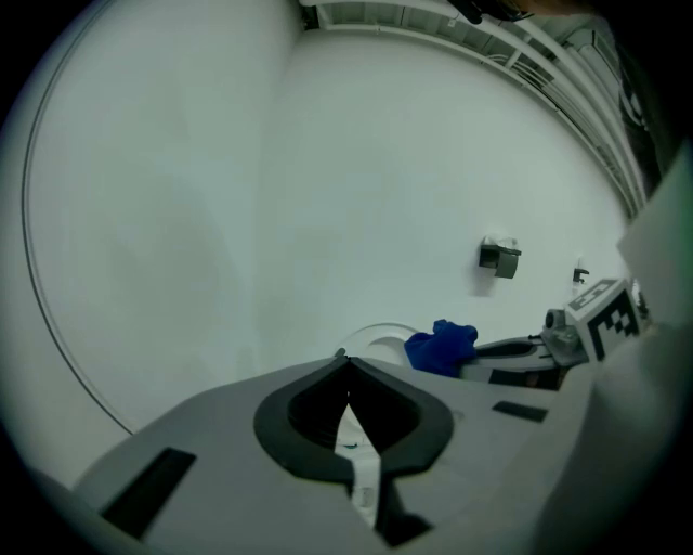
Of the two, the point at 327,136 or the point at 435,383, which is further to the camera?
the point at 327,136

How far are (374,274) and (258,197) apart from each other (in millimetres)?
606

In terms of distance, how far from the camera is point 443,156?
22.45 inches

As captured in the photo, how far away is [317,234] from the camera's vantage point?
0.642m

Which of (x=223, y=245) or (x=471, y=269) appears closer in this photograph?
(x=223, y=245)

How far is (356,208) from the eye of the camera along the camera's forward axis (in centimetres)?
62.3

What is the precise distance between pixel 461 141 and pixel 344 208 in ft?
2.216

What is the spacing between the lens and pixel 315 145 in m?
0.591

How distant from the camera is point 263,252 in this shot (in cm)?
66.0

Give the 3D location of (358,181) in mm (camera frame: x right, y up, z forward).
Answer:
(46, 387, 608)

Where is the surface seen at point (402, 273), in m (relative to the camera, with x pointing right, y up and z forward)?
(0.223, 0.013, 0.646)

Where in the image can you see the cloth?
(442, 346)

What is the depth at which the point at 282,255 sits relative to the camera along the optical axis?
0.659 meters

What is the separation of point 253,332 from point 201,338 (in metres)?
0.306

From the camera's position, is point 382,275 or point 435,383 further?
point 382,275

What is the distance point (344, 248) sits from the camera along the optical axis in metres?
0.645

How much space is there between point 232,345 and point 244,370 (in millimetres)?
177

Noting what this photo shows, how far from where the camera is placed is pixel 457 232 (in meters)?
0.612
